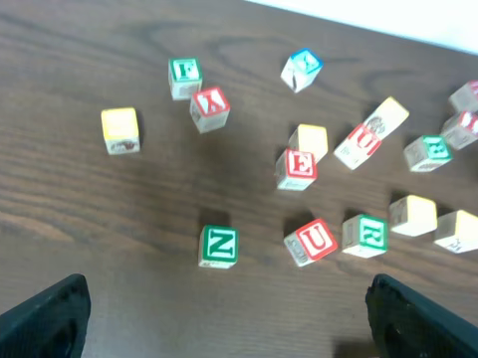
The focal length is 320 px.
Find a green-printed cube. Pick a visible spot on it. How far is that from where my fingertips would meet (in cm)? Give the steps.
Where the fingertips would meet: at (223, 294), depth ~ 9.5 cm
Green-printed cube: at (218, 237), depth ~ 26.7 cm
Forward = object depth - fingertip depth = 26.7 - 9.5 = 17.2 cm
Right of the fingertips ~ -0.6 cm
Down from the fingertips ~ 1.4 cm
Straight-line distance = sqrt(forward**2 + right**2 + down**2) = sqrt(17.2**2 + (-0.6)**2 + 1.4**2) = 17.3 cm
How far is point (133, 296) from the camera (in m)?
0.27
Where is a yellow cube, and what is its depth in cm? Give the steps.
Location: (120, 132)
Edge pixels: (117, 109), (124, 153)
Size in the image = sqrt((124 - 117)**2 + (153 - 109)**2) = 45 px
Real size ~ 4.1 cm
Depth = focal length * real size / size in the image = 320 * 4.1 / 45 = 29.2 cm
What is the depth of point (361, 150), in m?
0.33
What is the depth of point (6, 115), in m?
0.31
